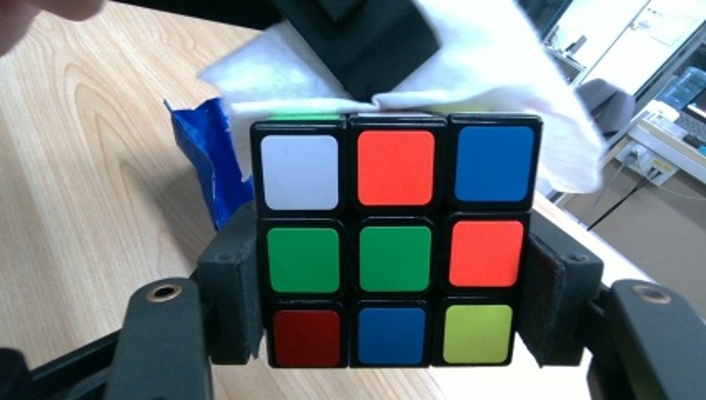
1. For this image, determine the depth of the spot at (571, 210).
(A) 70.0 centimetres
(B) 148.9 centimetres
(B)
2. distance from camera to the spot at (178, 99)?
(A) 15.8 centimetres
(B) 29.4 centimetres
(B)
3. Compare the depth of the spot at (403, 129) and the spot at (580, 50). Which is farther?
(A) the spot at (580, 50)
(B) the spot at (403, 129)
(A)
4. The spot at (696, 237) vs the spot at (260, 255): is the first one nearer the camera?
(A) Yes
(B) No
(B)
